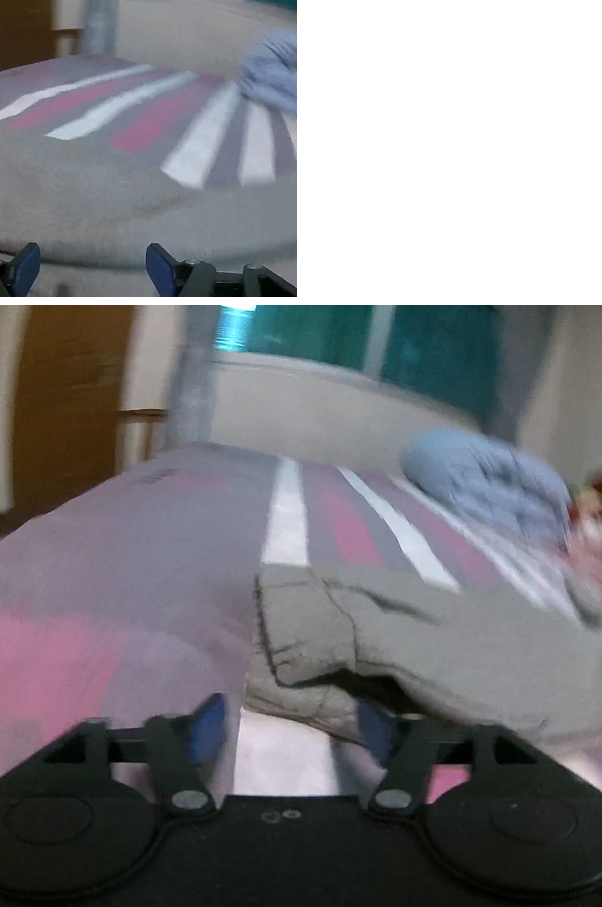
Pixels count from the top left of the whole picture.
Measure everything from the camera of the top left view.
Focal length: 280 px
Operator: From the camera's viewpoint, is the spot at (267, 68) closer in than the spot at (20, 39)?
Robot: Yep
Operator: The spot at (11, 59) and the spot at (148, 289): which of them is farther from the lens?
Robot: The spot at (11, 59)
Operator: From where this photo was taken, how far away is the spot at (154, 1)?
Robot: 1.64 m
Operator: How far does the spot at (195, 35) lie from the point of view of this shot?
Robot: 1.64 m
